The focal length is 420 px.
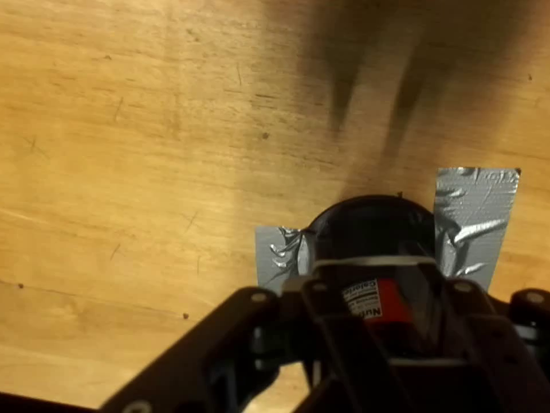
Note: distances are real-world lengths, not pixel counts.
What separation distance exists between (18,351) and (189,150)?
28.0 cm

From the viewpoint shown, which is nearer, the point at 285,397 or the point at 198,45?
the point at 198,45

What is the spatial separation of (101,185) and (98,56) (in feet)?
0.28

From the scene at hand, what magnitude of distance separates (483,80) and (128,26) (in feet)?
0.64

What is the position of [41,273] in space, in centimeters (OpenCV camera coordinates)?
(-18.5, 5.4, 34.1)

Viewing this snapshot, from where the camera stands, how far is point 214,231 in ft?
0.98

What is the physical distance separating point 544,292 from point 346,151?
0.15 meters

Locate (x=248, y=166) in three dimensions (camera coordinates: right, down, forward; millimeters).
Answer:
(-17, -25, 269)

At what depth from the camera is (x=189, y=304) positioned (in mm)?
337

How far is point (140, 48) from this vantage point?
0.24 metres

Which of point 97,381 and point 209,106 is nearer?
point 209,106

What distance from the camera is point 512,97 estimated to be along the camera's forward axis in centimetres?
22.7

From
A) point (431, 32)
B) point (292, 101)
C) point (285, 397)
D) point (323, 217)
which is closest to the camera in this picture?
point (431, 32)

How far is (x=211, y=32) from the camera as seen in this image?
230mm

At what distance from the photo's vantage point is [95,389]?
0.41 meters

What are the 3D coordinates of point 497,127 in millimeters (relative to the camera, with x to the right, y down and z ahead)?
(127, -45, 236)

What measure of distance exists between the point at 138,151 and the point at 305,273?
5.51 inches

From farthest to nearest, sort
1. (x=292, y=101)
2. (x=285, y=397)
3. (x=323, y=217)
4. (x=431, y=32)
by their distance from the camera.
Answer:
(x=285, y=397) → (x=323, y=217) → (x=292, y=101) → (x=431, y=32)

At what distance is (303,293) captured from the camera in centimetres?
12.3

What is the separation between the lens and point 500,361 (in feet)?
0.28

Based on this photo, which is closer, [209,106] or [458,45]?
[458,45]

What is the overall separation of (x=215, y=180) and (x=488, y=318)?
0.666ft

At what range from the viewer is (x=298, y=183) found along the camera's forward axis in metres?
0.27
